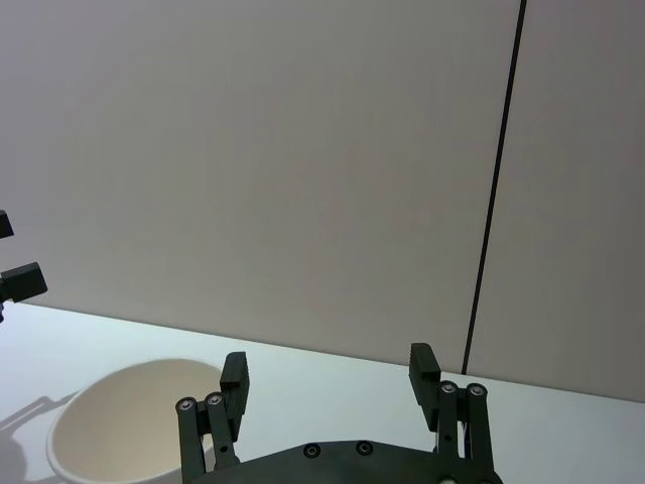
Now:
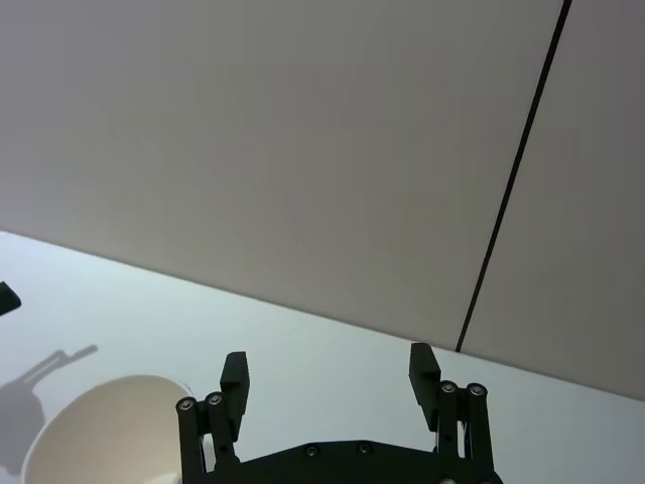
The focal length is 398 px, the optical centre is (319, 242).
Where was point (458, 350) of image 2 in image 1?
[463, 373]
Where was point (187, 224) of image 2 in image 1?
[191, 263]
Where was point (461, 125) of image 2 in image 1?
[447, 143]
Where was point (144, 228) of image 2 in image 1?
[144, 273]
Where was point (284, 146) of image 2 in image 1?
[293, 175]
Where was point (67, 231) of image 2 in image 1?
[57, 286]
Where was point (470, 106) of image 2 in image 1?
[453, 127]
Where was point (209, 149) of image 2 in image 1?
[221, 184]
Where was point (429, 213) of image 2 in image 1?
[426, 226]
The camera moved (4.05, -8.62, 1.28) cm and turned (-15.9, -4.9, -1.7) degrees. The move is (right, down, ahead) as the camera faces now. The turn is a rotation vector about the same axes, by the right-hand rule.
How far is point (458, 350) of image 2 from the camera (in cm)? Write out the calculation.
Same point in image 1: (463, 373)
Lens distortion: small
Without the rotation = (463, 373) rotated by (15.9, 4.9, 1.7) degrees = (492, 265)
Parallax in y = 265 - 350 = -85 px
Pixels from centre = 265 - 242 = 23 px
Depth = (focal length * move down - pixels from centre * move ahead) / parallax = (398 * (-8.62) - 23 * 1.28) / (-85) = (-3430.76 - 29.44) / (-85) = -3460.2 / (-85) = 40.7 cm
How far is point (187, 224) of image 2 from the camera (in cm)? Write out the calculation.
Same point in image 1: (191, 263)
Lens distortion: small
Without the rotation = (191, 263) rotated by (15.9, 4.9, 1.7) degrees = (226, 148)
Parallax in y = 148 - 224 = -76 px
Pixels from centre = 148 - 242 = -94 px
Depth = (focal length * move down - pixels from centre * move ahead) / parallax = (398 * (-8.62) - (-94) * 1.28) / (-76) = (-3430.76 - (-120.32)) / (-76) = -3310.44 / (-76) = 43.6 cm
